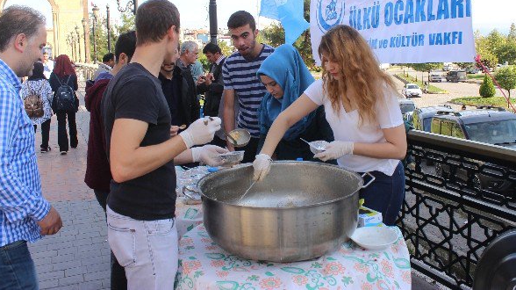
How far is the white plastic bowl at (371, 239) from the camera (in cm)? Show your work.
Endpoints: (350, 239), (398, 235)
True span ≈ 17.7 cm
Apparent span = √((398 − 350)² + (239 − 235)²) = 48 px
Focal length ≈ 430 px
Depth = focal length × true span ÷ apparent span = 430 × 17.7 ÷ 48 = 158.6 cm
